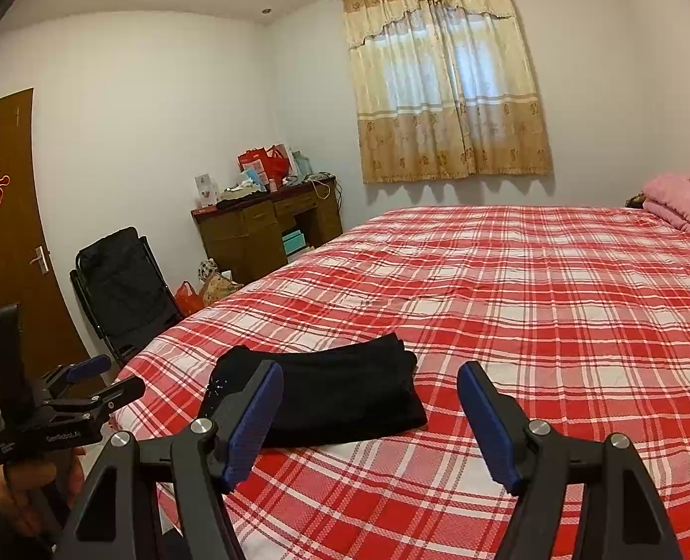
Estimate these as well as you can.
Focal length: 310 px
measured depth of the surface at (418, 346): 45 cm.
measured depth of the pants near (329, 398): 36 cm.
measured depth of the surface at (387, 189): 251 cm.
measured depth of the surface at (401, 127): 217 cm.
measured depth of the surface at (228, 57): 213 cm.
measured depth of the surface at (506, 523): 17 cm.
